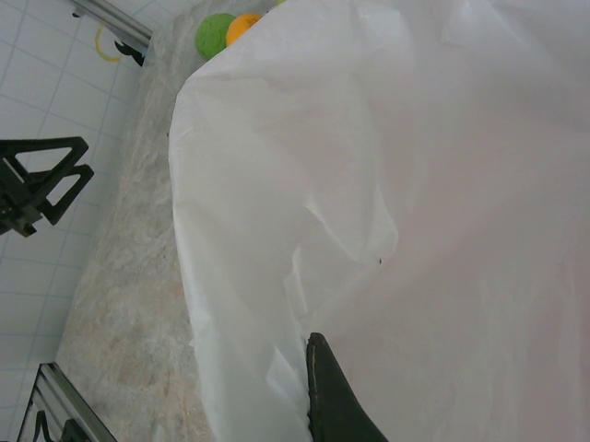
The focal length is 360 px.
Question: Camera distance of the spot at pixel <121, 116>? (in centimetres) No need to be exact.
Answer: Roughly 80 centimetres from the viewpoint.

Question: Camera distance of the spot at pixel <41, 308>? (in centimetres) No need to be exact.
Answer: Roughly 71 centimetres from the viewpoint.

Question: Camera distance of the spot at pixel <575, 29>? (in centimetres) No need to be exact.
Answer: Roughly 23 centimetres from the viewpoint.

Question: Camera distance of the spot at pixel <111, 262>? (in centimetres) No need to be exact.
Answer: Roughly 63 centimetres from the viewpoint.

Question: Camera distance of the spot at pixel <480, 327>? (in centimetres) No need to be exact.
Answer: Roughly 23 centimetres from the viewpoint.

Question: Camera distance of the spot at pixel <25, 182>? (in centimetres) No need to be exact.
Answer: Roughly 33 centimetres from the viewpoint.

